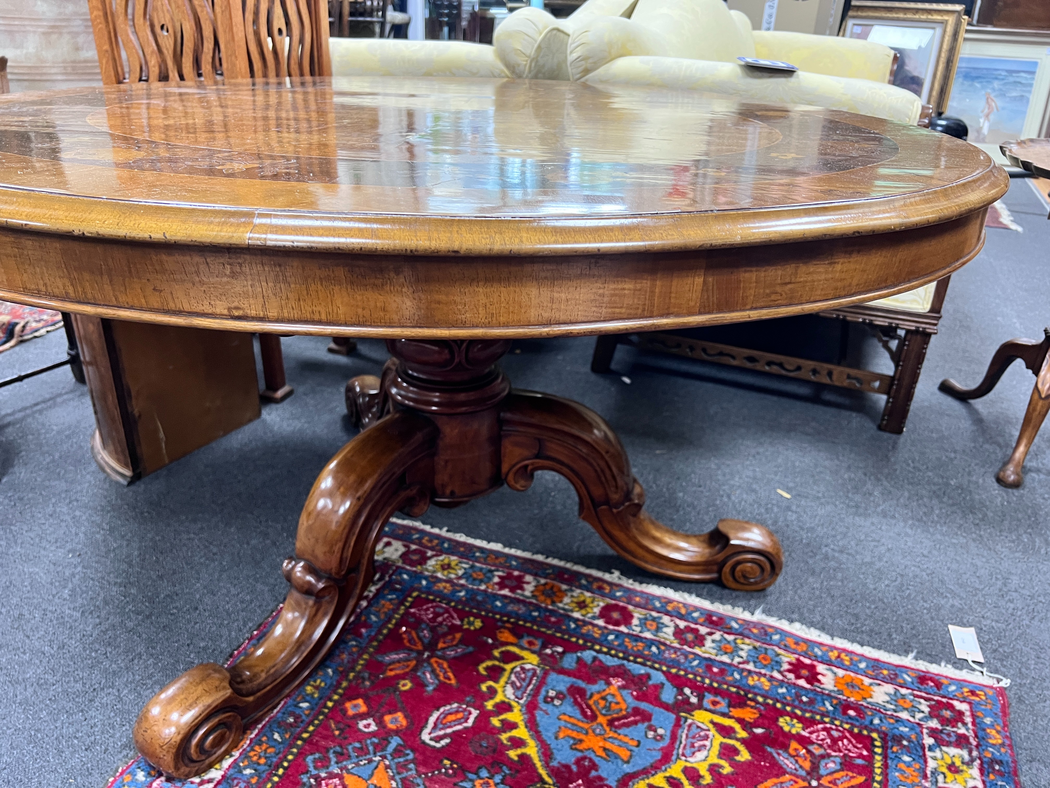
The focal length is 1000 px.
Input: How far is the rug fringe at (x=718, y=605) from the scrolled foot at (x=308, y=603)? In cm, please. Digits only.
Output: 53
